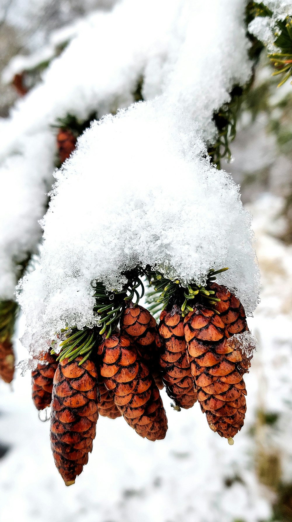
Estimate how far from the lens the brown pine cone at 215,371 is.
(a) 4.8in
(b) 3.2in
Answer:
(a) 4.8in
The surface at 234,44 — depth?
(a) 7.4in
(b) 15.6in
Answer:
(a) 7.4in
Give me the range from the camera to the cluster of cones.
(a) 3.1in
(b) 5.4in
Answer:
(b) 5.4in
